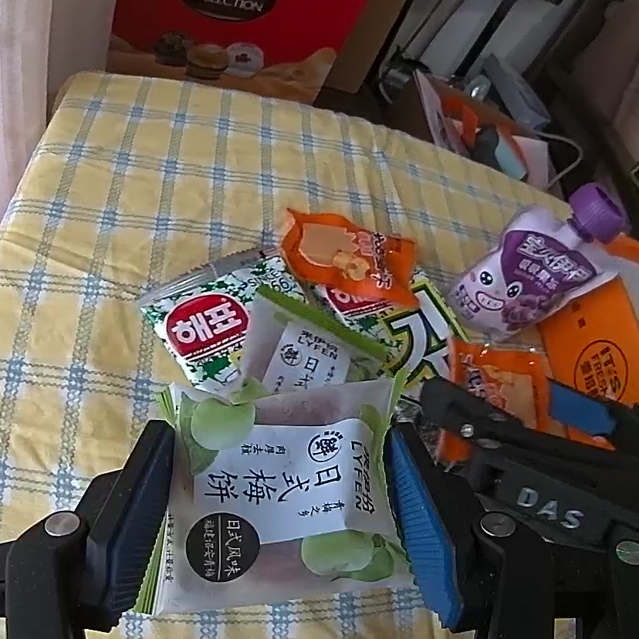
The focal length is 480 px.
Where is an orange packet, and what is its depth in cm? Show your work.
Location: (327, 250)
Edges: (284, 235), (411, 278)
Span in pixels = sqrt((411 - 284)**2 + (278 - 235)**2) = 134 px
Physical span ~ 7.5 cm
Depth = focal length * physical span / span in pixels = 480 * 7.5 / 134 = 26.9 cm
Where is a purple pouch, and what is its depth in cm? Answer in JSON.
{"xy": [546, 261], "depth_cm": 23.2}
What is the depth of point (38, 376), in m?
0.18
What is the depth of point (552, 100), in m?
0.88
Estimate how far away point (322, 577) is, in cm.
9.8
